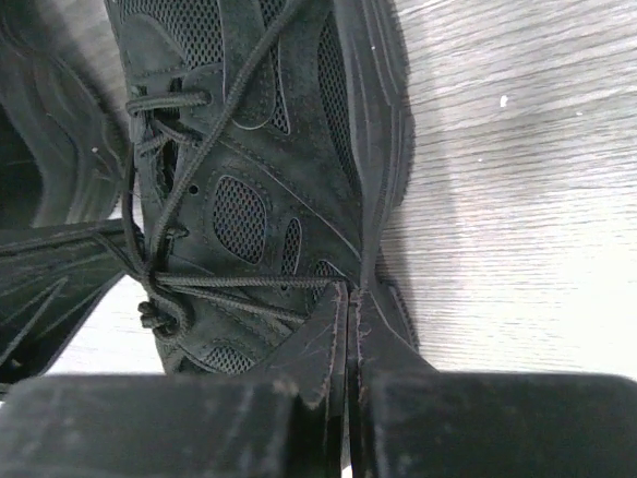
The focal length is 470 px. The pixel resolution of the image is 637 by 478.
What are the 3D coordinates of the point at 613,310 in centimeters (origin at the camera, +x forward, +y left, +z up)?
(17.5, -11.6, -2.8)

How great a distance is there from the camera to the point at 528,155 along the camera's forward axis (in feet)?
0.561

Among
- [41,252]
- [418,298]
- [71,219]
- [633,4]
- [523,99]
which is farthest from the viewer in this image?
[71,219]

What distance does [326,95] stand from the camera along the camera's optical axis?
0.164m

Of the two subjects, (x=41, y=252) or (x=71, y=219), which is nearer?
(x=41, y=252)

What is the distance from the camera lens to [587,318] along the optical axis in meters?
0.182

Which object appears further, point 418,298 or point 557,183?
point 418,298

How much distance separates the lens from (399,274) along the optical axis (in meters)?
0.227

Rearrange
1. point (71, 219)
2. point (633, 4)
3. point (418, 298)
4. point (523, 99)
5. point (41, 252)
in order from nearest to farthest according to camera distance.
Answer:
point (633, 4)
point (523, 99)
point (41, 252)
point (418, 298)
point (71, 219)

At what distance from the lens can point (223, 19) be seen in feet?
0.492

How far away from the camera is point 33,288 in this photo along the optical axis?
0.636 ft

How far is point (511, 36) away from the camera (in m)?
0.159

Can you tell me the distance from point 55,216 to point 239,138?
0.178 metres

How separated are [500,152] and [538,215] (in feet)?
0.095

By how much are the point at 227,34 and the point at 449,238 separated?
12.0 cm

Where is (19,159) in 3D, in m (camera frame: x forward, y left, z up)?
(0.265, 0.160, 0.042)

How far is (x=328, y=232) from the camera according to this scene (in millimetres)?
171

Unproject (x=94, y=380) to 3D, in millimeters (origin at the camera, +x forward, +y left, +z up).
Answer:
(36, 16, -10)

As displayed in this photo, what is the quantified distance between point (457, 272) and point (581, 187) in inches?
2.55

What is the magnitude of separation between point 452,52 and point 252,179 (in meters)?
0.088

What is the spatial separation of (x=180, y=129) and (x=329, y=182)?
53 mm

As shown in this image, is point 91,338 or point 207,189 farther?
point 91,338

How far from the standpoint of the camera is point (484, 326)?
0.694ft
